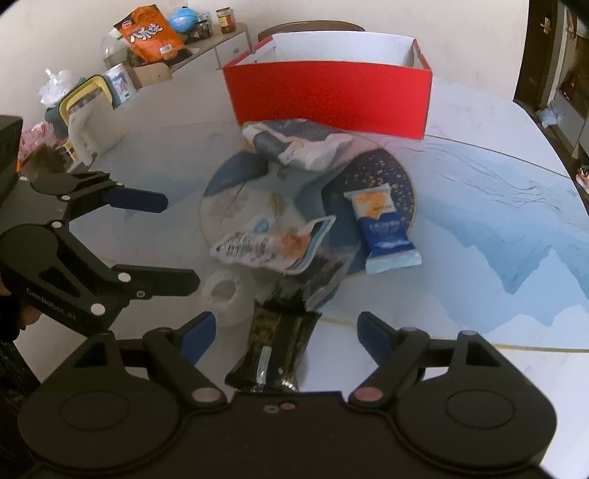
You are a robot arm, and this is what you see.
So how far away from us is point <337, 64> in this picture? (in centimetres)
Approx. 27.1 cm.
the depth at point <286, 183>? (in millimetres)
Approx. 310 mm.
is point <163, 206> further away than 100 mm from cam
Yes.
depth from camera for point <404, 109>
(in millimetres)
Approx. 296 mm.
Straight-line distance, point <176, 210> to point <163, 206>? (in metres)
Approx. 0.099 m.
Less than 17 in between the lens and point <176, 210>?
Yes.
